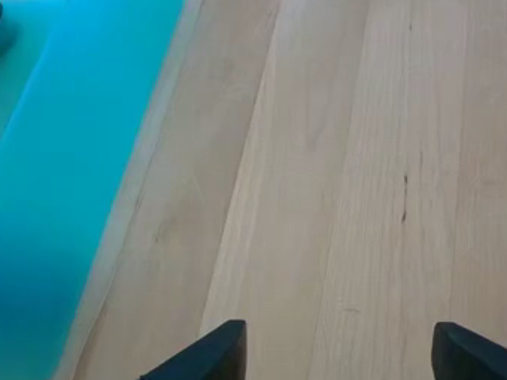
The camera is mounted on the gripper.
Determine how far the end effector tips are from the translucent green tray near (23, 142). I need it in centimeters. 13.4cm.
